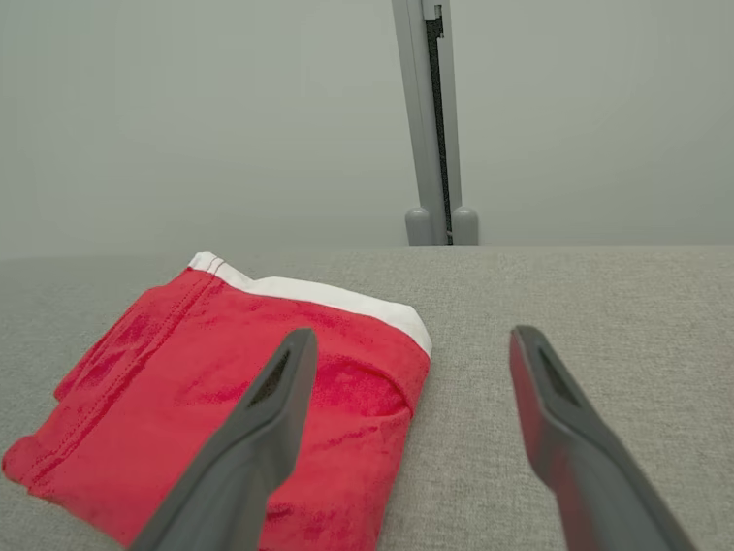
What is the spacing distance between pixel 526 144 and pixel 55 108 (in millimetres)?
736

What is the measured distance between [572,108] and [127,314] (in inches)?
22.04

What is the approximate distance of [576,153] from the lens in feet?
2.046

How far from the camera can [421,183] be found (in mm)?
712

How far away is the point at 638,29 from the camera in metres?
0.527

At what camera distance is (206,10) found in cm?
65.4

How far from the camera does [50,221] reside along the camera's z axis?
0.964 m

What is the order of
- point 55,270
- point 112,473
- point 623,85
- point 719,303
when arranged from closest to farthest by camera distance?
point 112,473
point 719,303
point 55,270
point 623,85

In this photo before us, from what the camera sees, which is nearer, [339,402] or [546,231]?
[339,402]

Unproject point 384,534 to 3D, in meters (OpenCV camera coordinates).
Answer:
(0.007, 0.108, 0.193)

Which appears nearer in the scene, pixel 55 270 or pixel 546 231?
pixel 55 270

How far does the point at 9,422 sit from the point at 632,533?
353mm

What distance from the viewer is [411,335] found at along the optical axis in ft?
0.837

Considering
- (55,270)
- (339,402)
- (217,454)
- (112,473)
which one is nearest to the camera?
(217,454)

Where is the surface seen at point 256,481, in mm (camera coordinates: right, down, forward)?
(-17, 32, 74)

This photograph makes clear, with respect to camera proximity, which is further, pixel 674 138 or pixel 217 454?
pixel 674 138

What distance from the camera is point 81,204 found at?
914 mm

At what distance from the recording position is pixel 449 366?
26.7 cm

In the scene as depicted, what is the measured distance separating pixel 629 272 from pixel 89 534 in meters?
0.350

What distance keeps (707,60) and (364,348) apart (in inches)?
22.04

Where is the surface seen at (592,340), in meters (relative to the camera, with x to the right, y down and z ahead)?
(0.130, 0.038, 0.265)

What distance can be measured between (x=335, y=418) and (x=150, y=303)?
0.403ft

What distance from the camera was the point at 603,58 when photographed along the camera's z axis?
554mm
